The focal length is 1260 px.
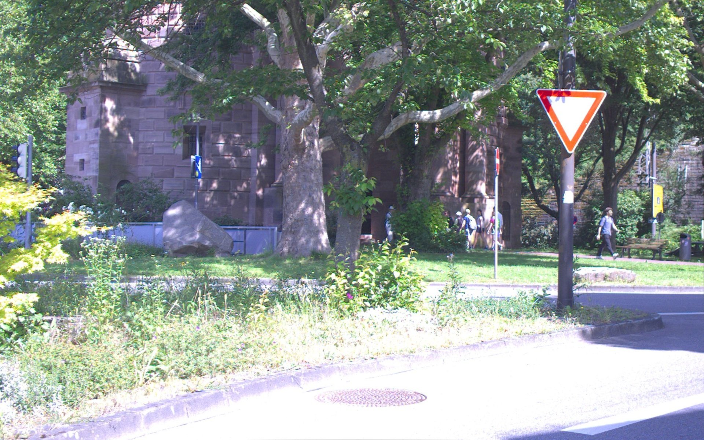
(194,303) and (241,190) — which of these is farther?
(241,190)

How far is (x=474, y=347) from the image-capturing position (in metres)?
11.9

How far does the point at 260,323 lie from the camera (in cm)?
1197

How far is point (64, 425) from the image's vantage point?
25.5 feet

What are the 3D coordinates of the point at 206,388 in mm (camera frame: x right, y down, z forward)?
(-1029, 1238, 9058)

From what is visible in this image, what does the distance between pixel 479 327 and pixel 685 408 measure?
158 inches

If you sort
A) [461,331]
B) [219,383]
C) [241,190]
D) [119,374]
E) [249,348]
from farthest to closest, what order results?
[241,190] > [461,331] > [249,348] > [219,383] > [119,374]

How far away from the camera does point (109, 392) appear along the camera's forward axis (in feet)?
27.8

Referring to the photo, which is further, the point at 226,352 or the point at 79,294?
the point at 79,294

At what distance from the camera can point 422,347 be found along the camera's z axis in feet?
37.9

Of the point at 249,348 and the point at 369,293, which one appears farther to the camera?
the point at 369,293

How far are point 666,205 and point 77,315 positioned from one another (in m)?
67.3

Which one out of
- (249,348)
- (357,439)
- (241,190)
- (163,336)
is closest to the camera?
(357,439)

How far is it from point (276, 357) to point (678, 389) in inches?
128

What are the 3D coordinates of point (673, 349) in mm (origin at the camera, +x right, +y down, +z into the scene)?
(3243, 1330, 12574)

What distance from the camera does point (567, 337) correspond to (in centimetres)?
1272

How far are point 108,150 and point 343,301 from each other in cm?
3890

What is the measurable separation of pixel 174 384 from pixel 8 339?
1.57 metres

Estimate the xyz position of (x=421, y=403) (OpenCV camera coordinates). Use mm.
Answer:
(536, 1399, 9426)

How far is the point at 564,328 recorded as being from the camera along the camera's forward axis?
43.7 feet

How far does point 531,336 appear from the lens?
12567 mm

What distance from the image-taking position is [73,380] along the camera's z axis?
8.46m

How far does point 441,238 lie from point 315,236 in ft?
41.0
